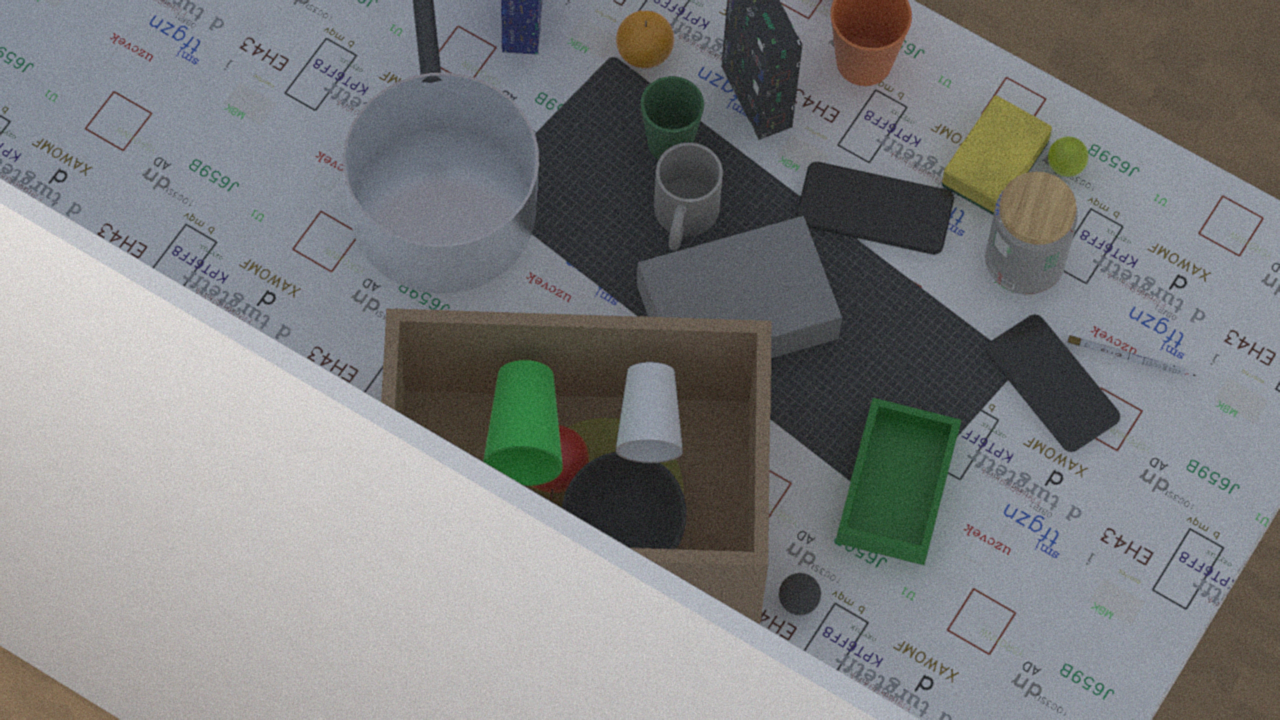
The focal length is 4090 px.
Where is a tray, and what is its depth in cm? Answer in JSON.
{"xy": [898, 481], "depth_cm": 415.1}
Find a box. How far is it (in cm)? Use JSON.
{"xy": [748, 285], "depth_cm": 418.3}
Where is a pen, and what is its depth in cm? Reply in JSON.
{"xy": [1129, 356], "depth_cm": 421.0}
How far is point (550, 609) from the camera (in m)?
3.700
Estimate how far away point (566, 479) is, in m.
4.076
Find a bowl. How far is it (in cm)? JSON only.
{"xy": [629, 502], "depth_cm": 410.1}
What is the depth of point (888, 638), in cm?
408.3
